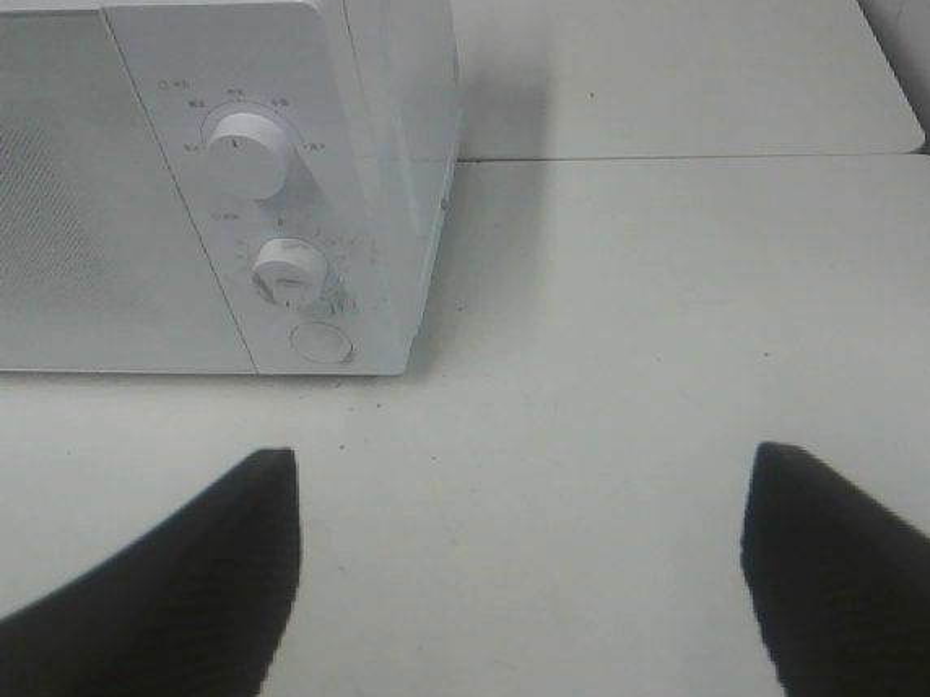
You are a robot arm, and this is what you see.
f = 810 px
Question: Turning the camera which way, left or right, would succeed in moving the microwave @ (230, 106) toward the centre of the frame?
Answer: Left.

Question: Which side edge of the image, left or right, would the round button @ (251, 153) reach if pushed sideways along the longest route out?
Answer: Right.

